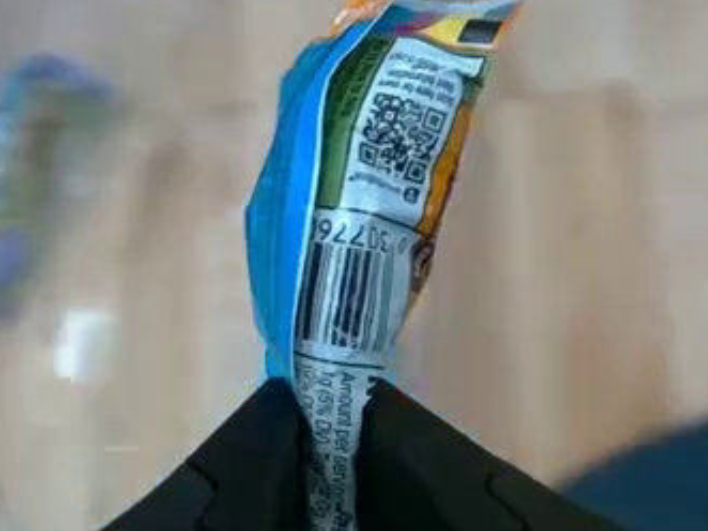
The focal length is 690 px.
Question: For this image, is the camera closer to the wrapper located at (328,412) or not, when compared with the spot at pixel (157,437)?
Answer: Yes.

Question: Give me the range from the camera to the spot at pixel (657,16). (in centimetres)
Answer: 25 cm.

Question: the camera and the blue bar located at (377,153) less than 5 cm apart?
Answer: No.

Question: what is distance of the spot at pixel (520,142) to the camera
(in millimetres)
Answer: 259 mm.

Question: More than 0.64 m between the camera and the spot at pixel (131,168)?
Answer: No.

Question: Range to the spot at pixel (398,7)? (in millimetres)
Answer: 107 mm.

